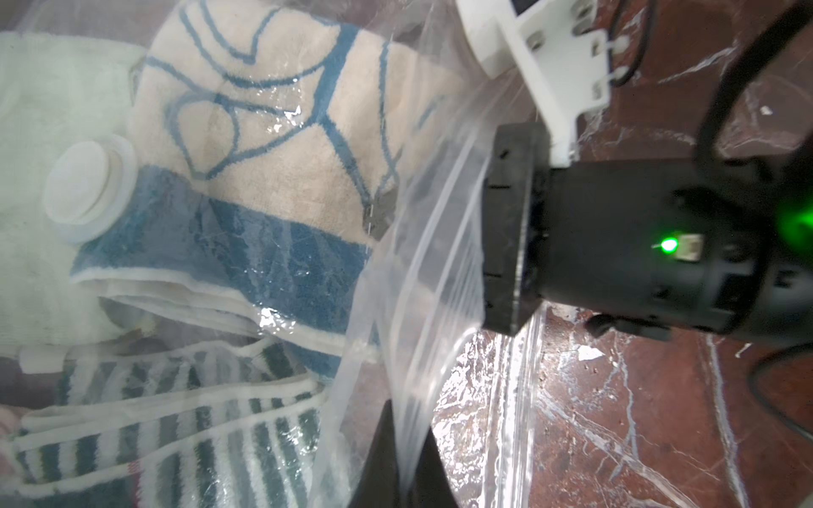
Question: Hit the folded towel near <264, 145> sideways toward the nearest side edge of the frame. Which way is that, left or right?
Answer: left

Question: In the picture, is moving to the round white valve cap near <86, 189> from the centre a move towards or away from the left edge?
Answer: towards

